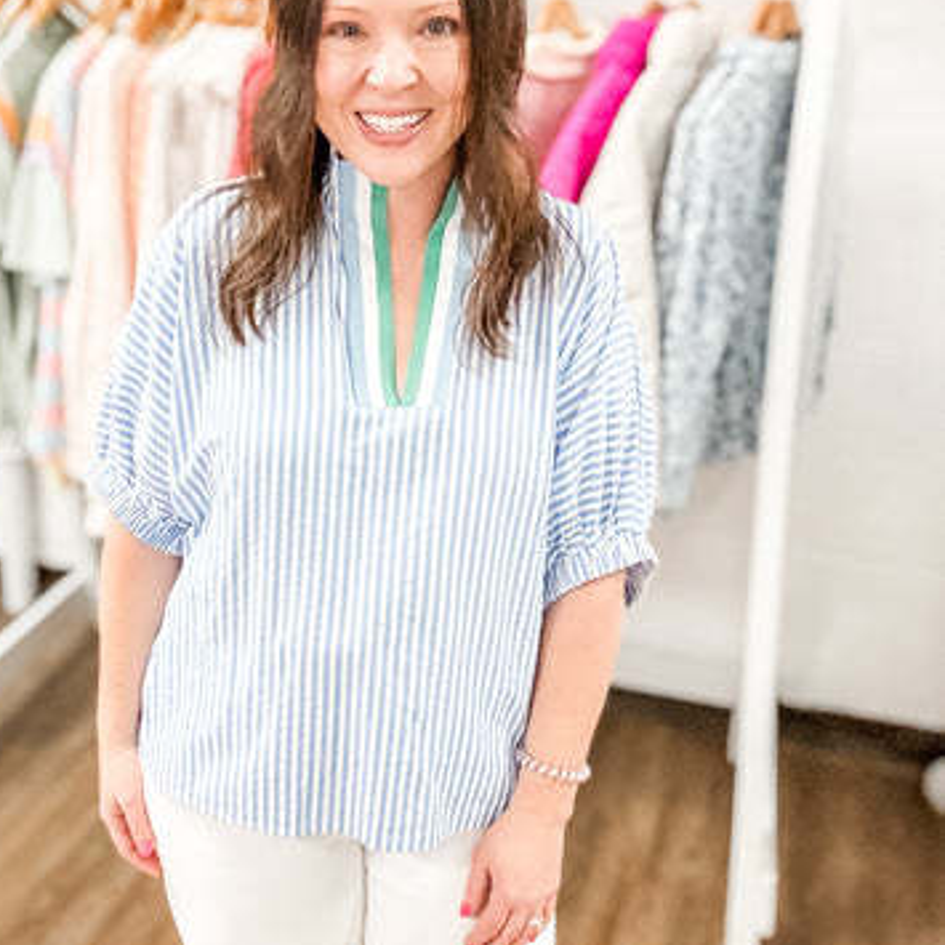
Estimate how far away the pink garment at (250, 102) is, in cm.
185.7
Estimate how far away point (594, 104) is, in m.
1.778
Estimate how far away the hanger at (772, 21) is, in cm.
181.6
